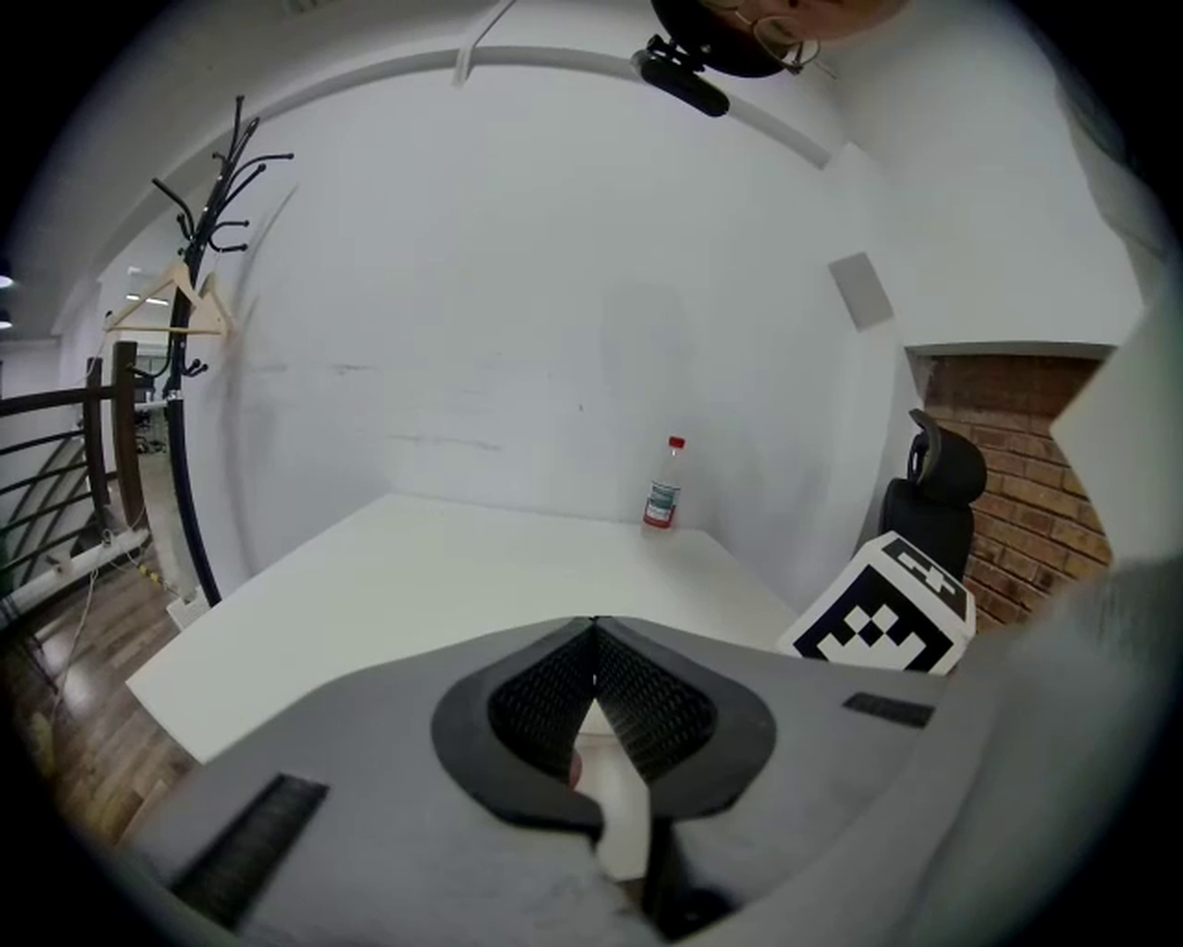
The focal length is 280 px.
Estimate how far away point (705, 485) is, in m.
0.710
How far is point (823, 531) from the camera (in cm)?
80.6
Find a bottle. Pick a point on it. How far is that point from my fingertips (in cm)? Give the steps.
Where the fingertips would meet: at (611, 599), depth ≈ 11.0 cm
Bottle: at (668, 489), depth ≈ 57.6 cm
Ahead = object depth - fingertip depth = 57.6 - 11.0 = 46.6 cm
Right of the fingertips ≈ 15.1 cm
Down from the fingertips ≈ -1.5 cm
Total distance = √(ahead² + right² + down²) = √(46.6² + 15.1² + (-1.5)²) = 49.0 cm
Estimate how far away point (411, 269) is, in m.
0.519
